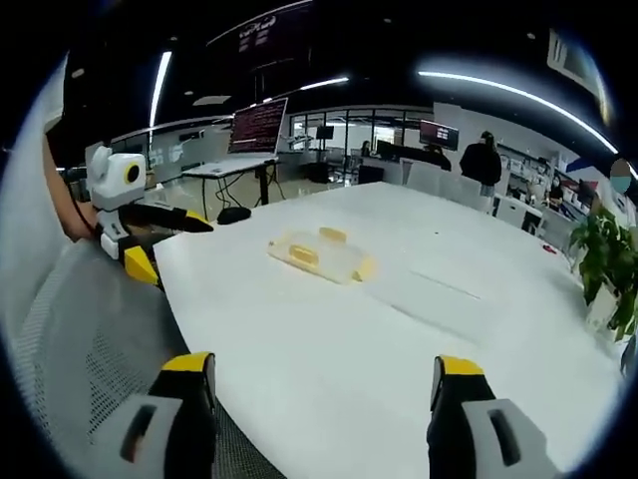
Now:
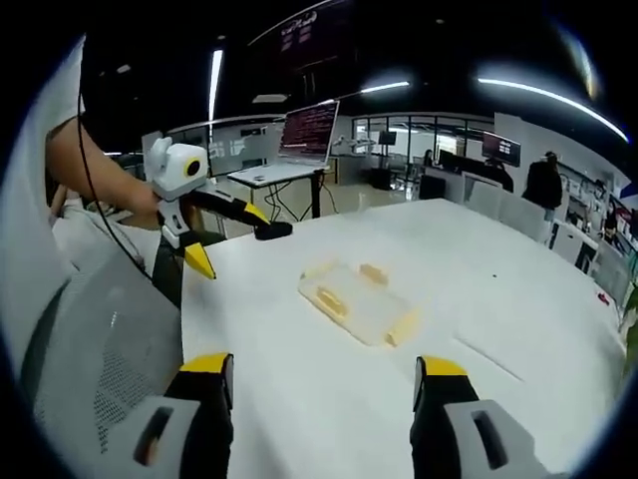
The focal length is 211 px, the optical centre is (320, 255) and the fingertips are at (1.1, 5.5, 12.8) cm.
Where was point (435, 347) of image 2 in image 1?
[396, 280]
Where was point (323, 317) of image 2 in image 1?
[295, 270]
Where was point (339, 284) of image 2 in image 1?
[304, 246]
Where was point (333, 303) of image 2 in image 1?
[305, 254]
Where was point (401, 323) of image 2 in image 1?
[364, 266]
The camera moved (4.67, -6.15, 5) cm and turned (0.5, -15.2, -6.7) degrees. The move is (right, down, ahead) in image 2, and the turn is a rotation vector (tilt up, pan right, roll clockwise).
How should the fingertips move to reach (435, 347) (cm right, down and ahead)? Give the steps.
In image 1: (396, 280)
Lens distortion: too large to triangulate
Estimated depth ≈ 23.2 cm
Right of the camera ≈ 15.4 cm
Down from the camera ≈ 12.3 cm
Offset = (right, down, depth) - fingertips = (15.4, 12.3, 23.2) - (1.1, 5.5, 12.8) = (14.3, 6.8, 10.4) cm
Would closing now pinch that exact spot? no
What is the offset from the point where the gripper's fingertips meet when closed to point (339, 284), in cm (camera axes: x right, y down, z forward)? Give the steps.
In image 1: (304, 246)
Lens distortion: small
Without the rotation = (304, 246) rotated by (-0.5, 15.2, 6.7) degrees = (361, 249)
Disparity in y = 249 - 284 = -35 px
Pixels from centre = 249 - 255 = -6 px
Depth = (focal length × move down - pixels from centre × move ahead) / disparity = (211 × (-6.15) - (-6) × 5) / (-35) = (-1297.65 - (-30)) / (-35) = -1267.65 / (-35) = 36.2 cm
Right of the camera ≈ 3.4 cm
Down from the camera ≈ 5.1 cm
Offset = (right, down, depth) - fingertips = (3.4, 5.1, 36.2) - (1.1, 5.5, 12.8) = (2.3, -0.4, 23.4) cm
Would closing now pinch that exact spot? no
